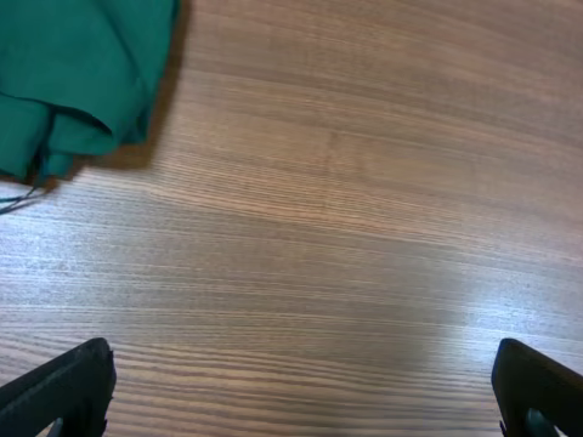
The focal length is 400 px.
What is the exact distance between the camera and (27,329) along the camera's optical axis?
0.31 meters

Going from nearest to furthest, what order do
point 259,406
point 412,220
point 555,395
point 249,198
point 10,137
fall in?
1. point 555,395
2. point 10,137
3. point 259,406
4. point 249,198
5. point 412,220

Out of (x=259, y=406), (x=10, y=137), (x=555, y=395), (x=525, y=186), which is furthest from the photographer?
(x=525, y=186)

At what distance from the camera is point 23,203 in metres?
0.33

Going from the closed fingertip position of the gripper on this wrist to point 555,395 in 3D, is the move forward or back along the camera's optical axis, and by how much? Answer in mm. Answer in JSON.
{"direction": "back", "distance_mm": 25}

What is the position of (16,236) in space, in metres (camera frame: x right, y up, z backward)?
(-0.219, -0.014, -0.321)

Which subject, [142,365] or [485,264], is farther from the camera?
[485,264]

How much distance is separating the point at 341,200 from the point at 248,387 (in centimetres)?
19.0

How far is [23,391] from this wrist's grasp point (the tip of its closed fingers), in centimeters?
5.6

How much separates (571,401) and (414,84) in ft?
1.40

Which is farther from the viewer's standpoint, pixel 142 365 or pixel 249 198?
pixel 249 198

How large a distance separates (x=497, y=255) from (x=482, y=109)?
0.17 metres

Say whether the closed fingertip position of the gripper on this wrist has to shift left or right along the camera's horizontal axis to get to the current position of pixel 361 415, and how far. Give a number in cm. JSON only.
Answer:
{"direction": "right", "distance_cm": 5.9}

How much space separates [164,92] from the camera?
1.232 ft

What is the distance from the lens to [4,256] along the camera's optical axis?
31.6 centimetres

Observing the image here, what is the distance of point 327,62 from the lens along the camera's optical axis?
0.42m

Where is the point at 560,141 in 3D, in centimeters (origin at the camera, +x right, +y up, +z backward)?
(33.2, 9.5, -47.0)

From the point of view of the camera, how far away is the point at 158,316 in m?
0.33

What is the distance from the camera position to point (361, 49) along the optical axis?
435mm

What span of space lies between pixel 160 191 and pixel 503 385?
31.8cm

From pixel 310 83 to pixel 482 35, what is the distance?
245mm

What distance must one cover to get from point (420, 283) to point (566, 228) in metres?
0.21

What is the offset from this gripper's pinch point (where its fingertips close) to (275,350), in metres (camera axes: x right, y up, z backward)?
(-0.017, -0.081, -0.249)

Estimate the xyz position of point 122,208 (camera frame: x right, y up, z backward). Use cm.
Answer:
(-14.5, 0.9, -34.3)

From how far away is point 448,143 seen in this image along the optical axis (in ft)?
1.42

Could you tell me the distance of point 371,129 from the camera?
1.361 ft

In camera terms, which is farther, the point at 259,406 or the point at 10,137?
the point at 259,406
